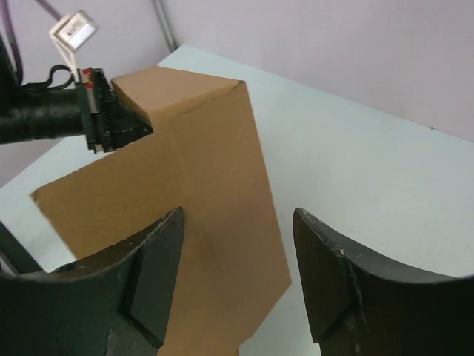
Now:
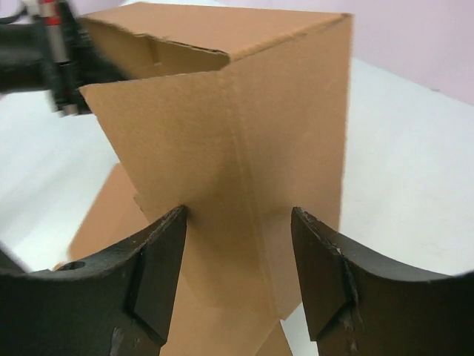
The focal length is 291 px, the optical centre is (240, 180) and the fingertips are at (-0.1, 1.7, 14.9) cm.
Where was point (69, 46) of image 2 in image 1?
[100, 101]
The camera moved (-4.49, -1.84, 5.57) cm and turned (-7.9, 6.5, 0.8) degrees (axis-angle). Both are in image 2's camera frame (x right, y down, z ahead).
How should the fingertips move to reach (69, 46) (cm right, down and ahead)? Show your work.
Same point in image 1: (100, 101)
Lens distortion: too large to triangulate
Depth ≈ 26.5 cm
Right of the camera ≈ -15.8 cm
Down from the camera ≈ -12.4 cm
From the fingertips = (right, down, depth) - fingertips = (-15.8, -12.4, 26.5) - (-0.1, 1.7, 14.9) = (-15.7, -14.1, 11.6) cm
Between the fingers? no
